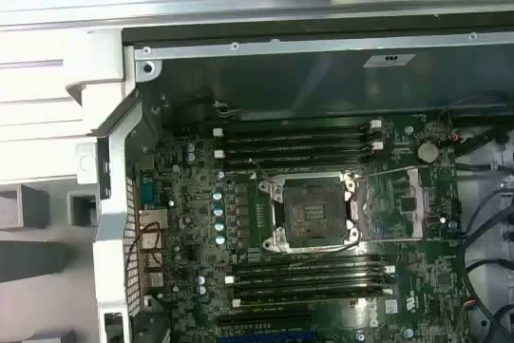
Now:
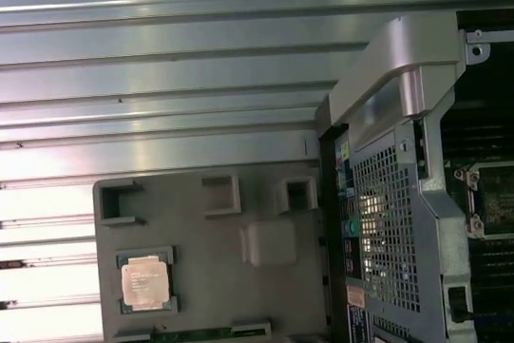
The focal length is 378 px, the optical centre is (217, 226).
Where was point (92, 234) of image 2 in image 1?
out of view
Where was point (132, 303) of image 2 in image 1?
out of view
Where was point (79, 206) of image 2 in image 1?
out of view
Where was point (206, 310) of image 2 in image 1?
[9, 323]
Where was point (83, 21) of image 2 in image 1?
out of view
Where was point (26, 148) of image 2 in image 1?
out of view
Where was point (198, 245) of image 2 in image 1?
hidden
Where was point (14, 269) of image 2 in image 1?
out of view
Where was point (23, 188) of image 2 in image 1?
out of view
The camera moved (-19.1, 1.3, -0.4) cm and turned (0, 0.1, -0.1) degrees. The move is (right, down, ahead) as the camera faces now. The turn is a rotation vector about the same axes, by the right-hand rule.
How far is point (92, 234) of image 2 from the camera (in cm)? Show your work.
In image 1: out of view, so can't triangulate
Estimated depth ≈ 37.3 cm
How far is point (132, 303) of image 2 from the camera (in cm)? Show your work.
In image 1: out of view, so can't triangulate
Estimated depth ≈ 35.0 cm
